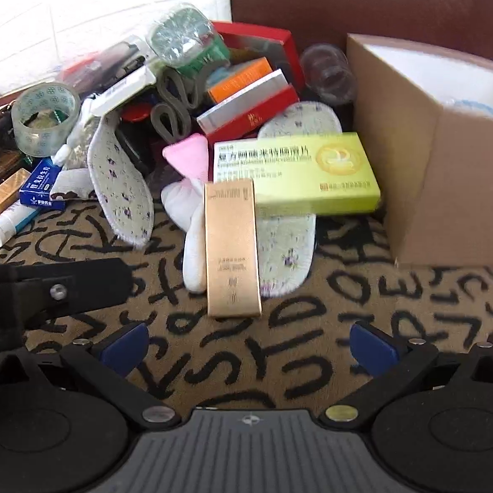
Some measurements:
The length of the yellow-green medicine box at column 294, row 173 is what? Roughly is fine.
approximately 5 inches

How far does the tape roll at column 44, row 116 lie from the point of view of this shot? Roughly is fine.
approximately 13 inches

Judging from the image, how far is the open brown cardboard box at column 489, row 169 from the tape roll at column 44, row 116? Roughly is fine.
approximately 18 inches

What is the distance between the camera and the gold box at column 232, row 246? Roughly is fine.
approximately 7 inches

